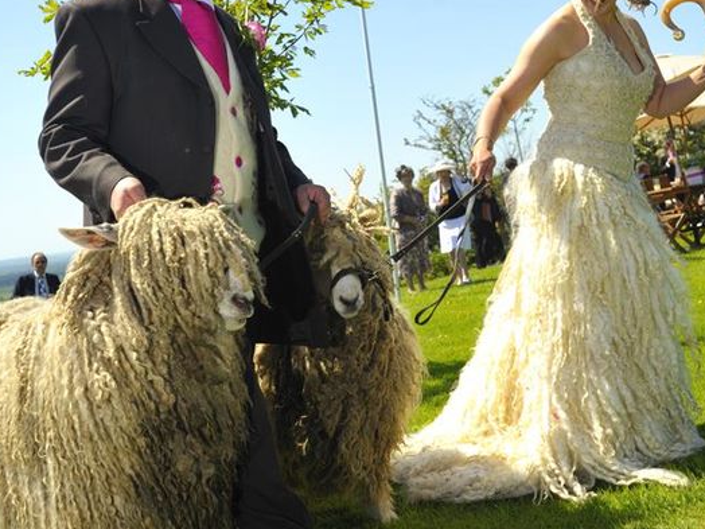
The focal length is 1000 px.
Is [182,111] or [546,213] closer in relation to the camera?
[182,111]

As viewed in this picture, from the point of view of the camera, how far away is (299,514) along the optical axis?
376cm

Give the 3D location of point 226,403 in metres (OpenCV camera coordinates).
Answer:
(-0.43, 0.48, 3.50)

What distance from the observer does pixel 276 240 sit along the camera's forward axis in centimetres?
415

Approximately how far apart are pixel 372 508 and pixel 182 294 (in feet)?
6.53

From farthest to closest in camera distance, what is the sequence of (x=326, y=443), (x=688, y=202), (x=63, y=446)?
(x=688, y=202) > (x=326, y=443) > (x=63, y=446)

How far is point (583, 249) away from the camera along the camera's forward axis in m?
5.02

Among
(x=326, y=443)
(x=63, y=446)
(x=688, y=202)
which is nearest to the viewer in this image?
(x=63, y=446)

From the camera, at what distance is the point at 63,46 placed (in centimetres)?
367

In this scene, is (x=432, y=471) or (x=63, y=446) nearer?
(x=63, y=446)

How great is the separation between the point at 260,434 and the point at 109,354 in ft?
2.52

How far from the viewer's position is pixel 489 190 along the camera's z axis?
1827 cm

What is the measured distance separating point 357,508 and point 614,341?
5.00 ft

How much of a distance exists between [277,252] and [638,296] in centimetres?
211

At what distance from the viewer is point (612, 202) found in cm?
508

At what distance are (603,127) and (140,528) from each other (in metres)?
3.14

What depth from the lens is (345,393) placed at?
450cm

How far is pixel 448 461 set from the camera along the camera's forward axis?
203 inches

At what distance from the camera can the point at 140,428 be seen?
3257 mm

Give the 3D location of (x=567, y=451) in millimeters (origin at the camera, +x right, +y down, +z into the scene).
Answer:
(1055, 918, 4895)

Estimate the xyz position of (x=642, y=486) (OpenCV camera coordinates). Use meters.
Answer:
(1.35, 1.03, 4.61)

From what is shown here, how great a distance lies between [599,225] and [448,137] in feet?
89.3

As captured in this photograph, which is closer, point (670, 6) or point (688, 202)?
point (670, 6)
